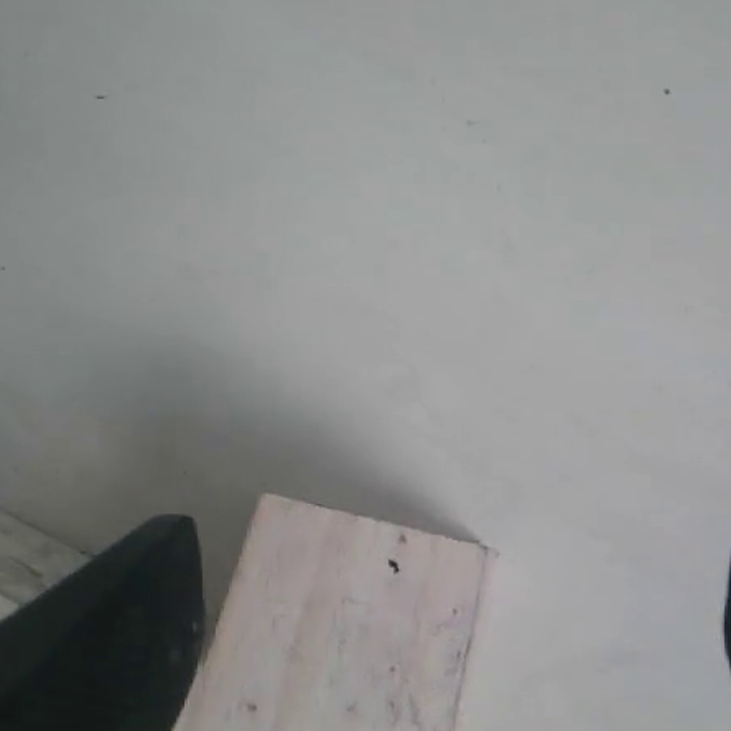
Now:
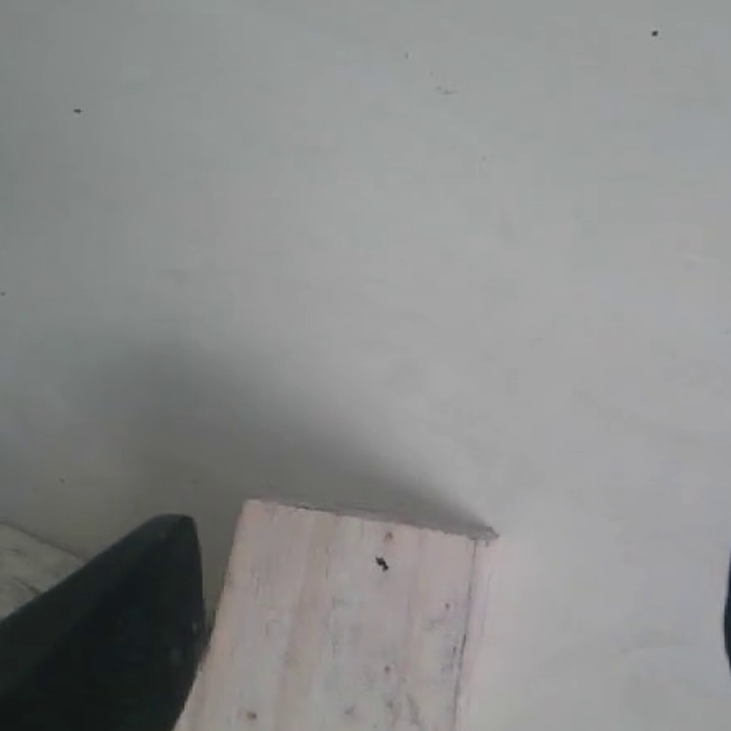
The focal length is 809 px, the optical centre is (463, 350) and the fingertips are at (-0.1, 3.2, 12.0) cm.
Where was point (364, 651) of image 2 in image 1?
[370, 650]
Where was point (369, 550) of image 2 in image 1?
[382, 552]
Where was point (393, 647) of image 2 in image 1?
[399, 648]
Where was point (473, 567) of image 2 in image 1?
[482, 574]
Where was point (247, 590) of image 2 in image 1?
[256, 583]
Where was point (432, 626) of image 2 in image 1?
[438, 630]
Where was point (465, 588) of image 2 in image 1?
[473, 595]
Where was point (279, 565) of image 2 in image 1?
[291, 561]
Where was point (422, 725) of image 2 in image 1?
[421, 726]
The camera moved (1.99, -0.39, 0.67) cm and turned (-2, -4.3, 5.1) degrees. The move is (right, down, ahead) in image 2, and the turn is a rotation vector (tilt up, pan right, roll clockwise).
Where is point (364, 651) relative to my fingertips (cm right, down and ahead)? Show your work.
In image 1: (370, 650)
Lens distortion: small
With the camera's turn undone = (370, 650) rotated by (2, 4.3, -5.1) degrees = (457, 621)
Disparity in x = 457 - 364 = 93 px
Pixels from centre = 457 - 463 = -6 px
Depth = (focal length × move right - pixels from centre × move ahead) / disparity = (809 × 1.99 - (-6) × 0.67) / 93 = (1609.91 - (-4.02)) / 93 = 1613.93 / 93 = 17.4 cm
Right of the camera = (x - centre x) × depth / focal length = (364 - 463) × 17.4 / 809 = -2.1 cm
Down from the camera = (y - centre y) × depth / focal length = (651 - 350) × 17.4 / 809 = 6.5 cm
From the fingertips = (right, down, depth) - fingertips = (-2.1, 6.5, 17.4) - (-0.1, 3.2, 12.0) = (-2.0, 3.3, 5.4) cm
Would closing now pinch that exact spot? no
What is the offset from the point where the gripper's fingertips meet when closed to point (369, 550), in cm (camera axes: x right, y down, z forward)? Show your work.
In image 1: (382, 552)
Lens distortion: small
With the camera's turn undone = (382, 552) rotated by (2, 4.3, -5.1) degrees = (460, 525)
Disparity in x = 460 - 369 = 91 px
Pixels from centre = 460 - 463 = -3 px
Depth = (focal length × move right - pixels from centre × move ahead) / disparity = (809 × 1.99 - (-3) × 0.67) / 91 = (1609.91 - (-2.01)) / 91 = 1611.92 / 91 = 17.7 cm
Right of the camera = (x - centre x) × depth / focal length = (369 - 463) × 17.7 / 809 = -2.1 cm
Down from the camera = (y - centre y) × depth / focal length = (550 - 350) × 17.7 / 809 = 4.4 cm
From the fingertips = (right, down, depth) - fingertips = (-2.1, 4.4, 17.7) - (-0.1, 3.2, 12.0) = (-2.0, 1.2, 5.7) cm
Would closing now pinch that exact spot? no
